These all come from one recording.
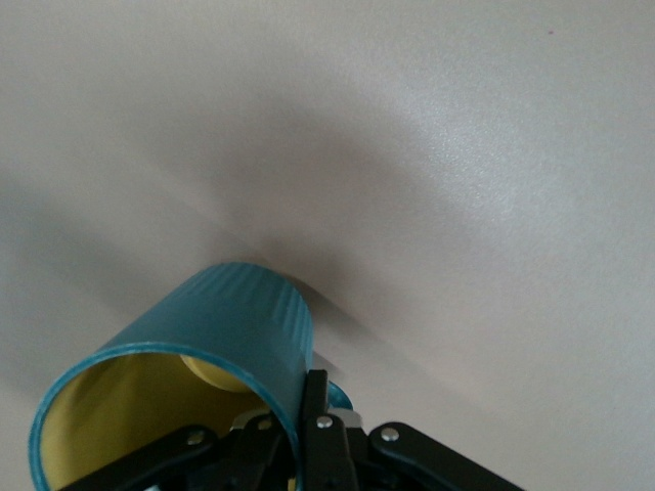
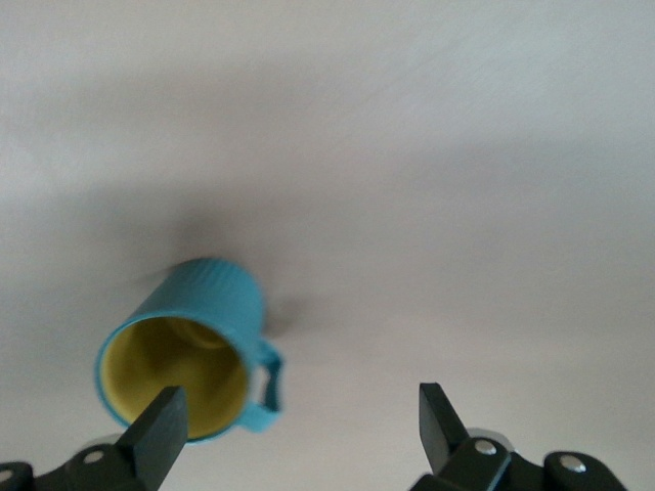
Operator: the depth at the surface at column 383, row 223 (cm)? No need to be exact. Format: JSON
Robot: {"answer_cm": 30}
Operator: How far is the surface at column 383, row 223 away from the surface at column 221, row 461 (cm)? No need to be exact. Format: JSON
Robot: {"answer_cm": 25}
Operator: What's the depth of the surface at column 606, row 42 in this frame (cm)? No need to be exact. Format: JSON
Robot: {"answer_cm": 27}
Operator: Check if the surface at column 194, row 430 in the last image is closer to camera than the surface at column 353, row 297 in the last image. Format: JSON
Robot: {"answer": true}
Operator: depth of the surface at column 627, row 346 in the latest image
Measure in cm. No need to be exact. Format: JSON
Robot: {"answer_cm": 34}
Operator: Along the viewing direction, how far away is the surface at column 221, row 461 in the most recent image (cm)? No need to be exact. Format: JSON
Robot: {"answer_cm": 35}
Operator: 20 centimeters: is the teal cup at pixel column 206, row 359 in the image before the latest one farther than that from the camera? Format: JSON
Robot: {"answer": false}
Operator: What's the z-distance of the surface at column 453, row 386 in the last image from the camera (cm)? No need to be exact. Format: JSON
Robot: {"answer_cm": 34}
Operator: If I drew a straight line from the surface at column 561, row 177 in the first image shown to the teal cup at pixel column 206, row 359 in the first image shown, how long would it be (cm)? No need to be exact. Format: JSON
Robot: {"answer_cm": 17}
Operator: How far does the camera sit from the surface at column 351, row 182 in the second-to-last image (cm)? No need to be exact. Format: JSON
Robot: {"answer_cm": 19}
